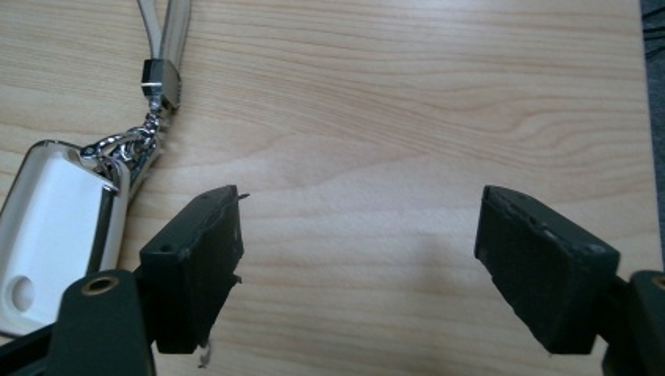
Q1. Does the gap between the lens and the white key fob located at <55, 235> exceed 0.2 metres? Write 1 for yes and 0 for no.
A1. 0

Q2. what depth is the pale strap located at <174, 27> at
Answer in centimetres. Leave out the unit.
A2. 15.0

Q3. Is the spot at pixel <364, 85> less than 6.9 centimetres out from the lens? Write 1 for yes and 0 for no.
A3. 0

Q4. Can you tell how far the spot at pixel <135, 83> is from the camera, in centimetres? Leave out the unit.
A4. 15.1

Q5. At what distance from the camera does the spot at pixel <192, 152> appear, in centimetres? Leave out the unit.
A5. 14.0

